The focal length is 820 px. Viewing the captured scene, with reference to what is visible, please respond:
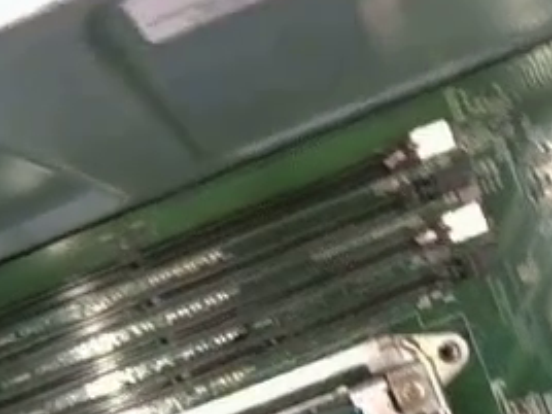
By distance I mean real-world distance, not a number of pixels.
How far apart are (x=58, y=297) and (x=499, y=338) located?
11.2 centimetres

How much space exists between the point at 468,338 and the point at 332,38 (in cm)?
9.6

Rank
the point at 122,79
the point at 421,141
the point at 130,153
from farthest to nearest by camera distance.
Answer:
1. the point at 421,141
2. the point at 130,153
3. the point at 122,79

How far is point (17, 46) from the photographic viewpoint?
0.306 feet

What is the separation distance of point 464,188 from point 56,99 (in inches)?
4.29

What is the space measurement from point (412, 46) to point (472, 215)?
0.143 feet

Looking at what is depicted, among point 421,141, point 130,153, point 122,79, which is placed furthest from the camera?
point 421,141

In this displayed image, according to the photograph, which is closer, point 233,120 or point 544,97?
point 233,120

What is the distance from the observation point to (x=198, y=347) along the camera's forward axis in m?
0.205

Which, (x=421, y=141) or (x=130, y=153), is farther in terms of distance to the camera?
(x=421, y=141)

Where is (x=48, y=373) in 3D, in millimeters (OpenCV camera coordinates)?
(-58, 42, 205)

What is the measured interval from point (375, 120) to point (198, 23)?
105mm

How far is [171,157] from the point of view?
0.179 m

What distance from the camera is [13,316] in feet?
0.680

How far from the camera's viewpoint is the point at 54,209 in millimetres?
187

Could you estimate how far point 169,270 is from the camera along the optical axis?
20.6 cm

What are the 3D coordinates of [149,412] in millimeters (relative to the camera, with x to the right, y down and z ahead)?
(-32, 52, 204)

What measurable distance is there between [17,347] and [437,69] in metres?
0.125

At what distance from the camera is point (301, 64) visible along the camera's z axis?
0.148 metres

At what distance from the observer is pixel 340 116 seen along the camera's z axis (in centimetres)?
20.3

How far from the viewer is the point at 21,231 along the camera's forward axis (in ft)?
0.650

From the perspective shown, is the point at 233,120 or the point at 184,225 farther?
the point at 184,225

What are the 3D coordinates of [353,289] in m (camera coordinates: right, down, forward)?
(0.019, 0.021, 0.204)
